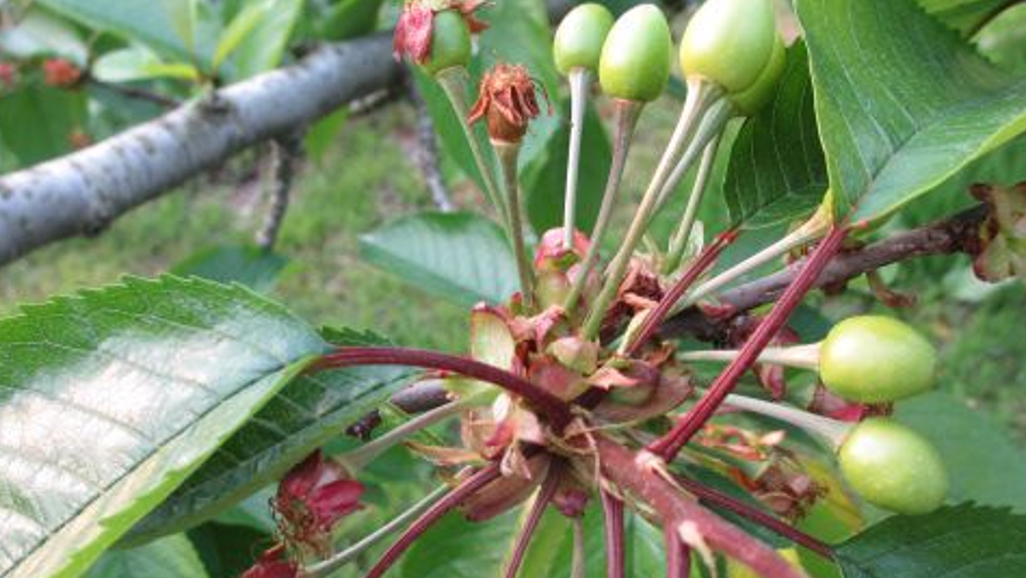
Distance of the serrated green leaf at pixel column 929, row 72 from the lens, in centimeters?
21.7 cm.
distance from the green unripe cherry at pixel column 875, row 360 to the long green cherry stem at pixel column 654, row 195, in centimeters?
3.4 cm.
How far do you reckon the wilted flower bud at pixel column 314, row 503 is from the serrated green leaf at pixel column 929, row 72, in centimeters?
8.8 cm.
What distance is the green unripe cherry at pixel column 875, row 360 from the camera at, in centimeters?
19.6 cm.
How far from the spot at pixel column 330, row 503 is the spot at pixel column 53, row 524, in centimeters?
3.9 cm.
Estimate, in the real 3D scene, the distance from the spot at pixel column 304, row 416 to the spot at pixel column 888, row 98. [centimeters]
7.5 cm.
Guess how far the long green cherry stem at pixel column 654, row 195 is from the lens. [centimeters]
21.5 cm.
